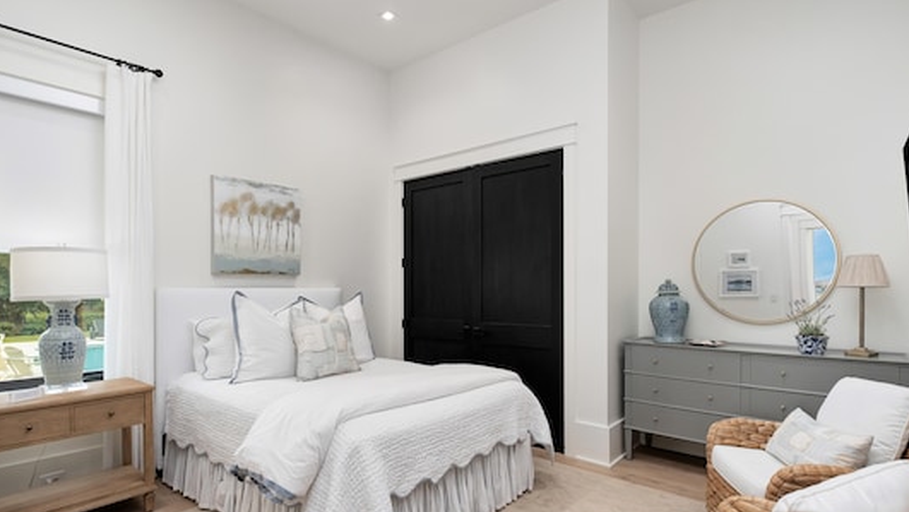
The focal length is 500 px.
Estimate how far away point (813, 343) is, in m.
2.998
